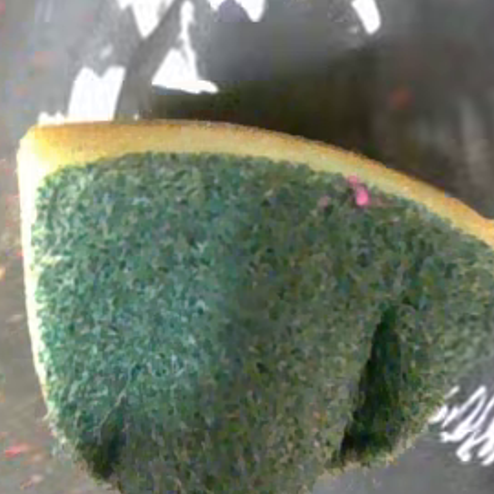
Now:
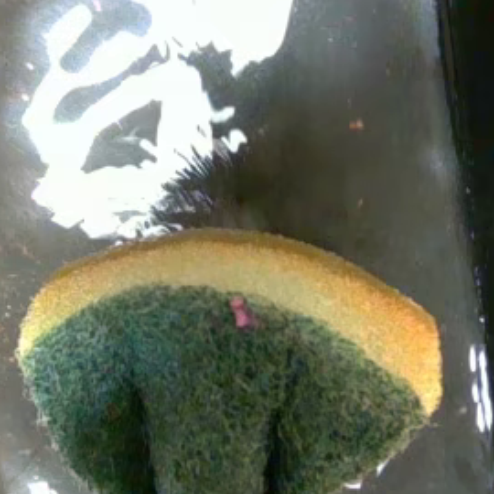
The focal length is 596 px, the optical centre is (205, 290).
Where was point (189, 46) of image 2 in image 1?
out of view
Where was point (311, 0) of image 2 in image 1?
out of view
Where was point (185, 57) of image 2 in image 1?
out of view
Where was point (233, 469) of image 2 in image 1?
moved
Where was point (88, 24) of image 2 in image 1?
out of view
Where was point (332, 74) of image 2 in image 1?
out of view
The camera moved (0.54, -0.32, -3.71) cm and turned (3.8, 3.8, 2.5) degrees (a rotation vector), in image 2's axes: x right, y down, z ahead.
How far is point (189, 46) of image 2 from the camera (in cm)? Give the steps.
Same point in image 1: out of view, so can't triangulate
Depth ≈ 13.1 cm
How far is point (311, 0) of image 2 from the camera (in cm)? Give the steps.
Same point in image 1: out of view, so can't triangulate
Depth ≈ 12.7 cm
